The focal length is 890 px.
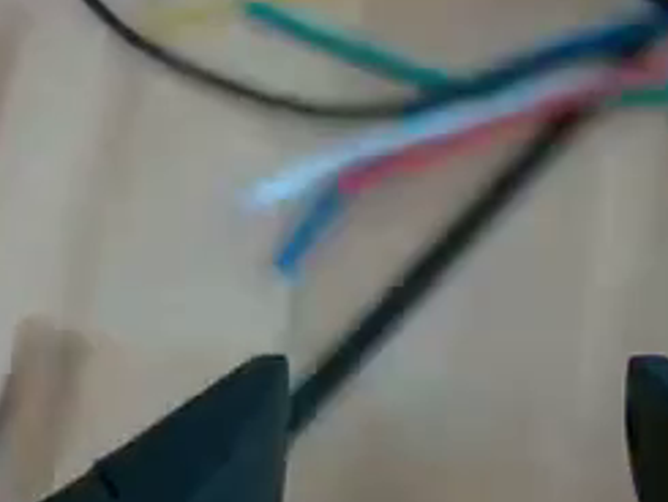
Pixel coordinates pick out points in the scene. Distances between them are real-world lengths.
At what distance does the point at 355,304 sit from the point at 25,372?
0.173 ft

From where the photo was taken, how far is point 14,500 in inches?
5.41

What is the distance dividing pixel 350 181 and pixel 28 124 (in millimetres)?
56

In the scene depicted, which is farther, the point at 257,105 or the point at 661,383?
the point at 257,105

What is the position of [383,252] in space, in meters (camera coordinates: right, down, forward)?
(0.008, 0.000, 0.138)

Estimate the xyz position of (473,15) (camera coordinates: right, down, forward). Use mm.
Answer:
(24, -40, 148)

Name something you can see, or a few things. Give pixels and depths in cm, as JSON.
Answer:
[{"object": "ziptie", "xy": [459, 235], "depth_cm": 13.7}]

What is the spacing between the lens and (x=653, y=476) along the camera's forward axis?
0.095 meters

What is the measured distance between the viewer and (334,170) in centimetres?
14.4

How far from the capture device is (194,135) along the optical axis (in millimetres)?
150

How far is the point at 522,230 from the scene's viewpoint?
0.135 meters

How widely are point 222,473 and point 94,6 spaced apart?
0.361 ft

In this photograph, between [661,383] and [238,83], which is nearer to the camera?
[661,383]

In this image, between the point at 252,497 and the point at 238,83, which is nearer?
the point at 252,497

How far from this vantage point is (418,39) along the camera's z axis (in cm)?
14.9

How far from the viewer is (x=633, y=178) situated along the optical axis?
0.441 feet

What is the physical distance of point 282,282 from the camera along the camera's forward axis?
14.0 centimetres

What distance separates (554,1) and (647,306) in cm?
5.4
